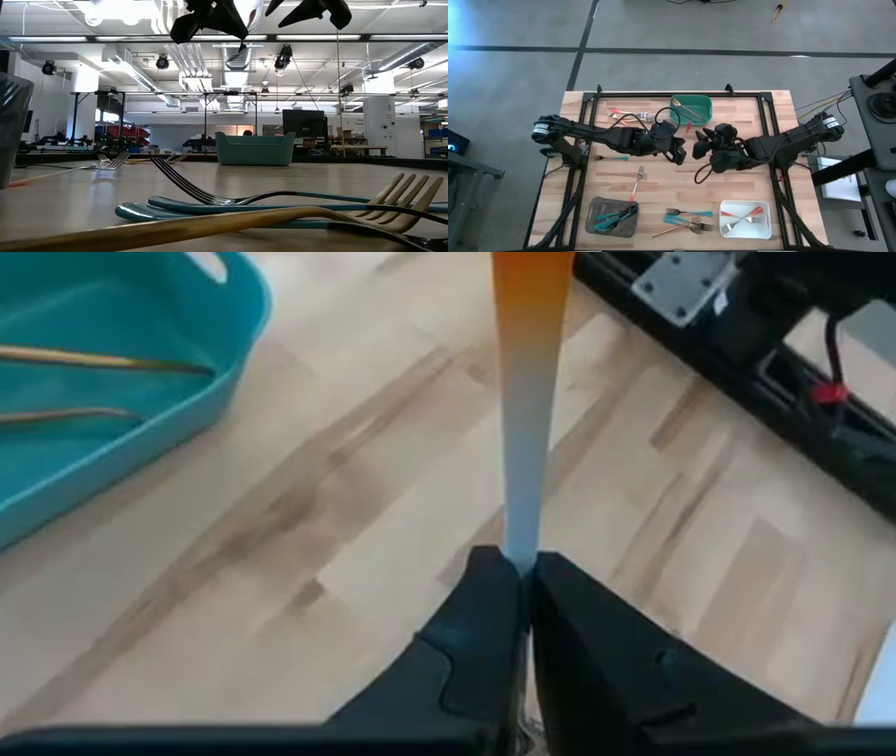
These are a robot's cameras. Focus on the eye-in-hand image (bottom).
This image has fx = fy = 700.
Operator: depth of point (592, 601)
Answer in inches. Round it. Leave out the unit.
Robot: 3
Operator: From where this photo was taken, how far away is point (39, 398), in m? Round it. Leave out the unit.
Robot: 0.35
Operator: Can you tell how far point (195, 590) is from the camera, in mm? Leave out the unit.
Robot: 332
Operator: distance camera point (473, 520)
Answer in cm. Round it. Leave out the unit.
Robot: 40
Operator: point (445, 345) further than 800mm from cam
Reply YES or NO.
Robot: NO.
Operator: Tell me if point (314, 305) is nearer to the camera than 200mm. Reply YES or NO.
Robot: NO.
